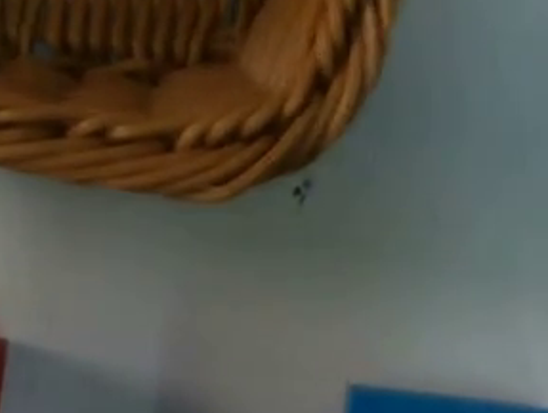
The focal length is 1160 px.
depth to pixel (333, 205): 12 in.
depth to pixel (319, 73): 9 in.
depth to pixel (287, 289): 11 in.
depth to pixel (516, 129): 12 in.
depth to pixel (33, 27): 11 in.
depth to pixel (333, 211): 12 in.
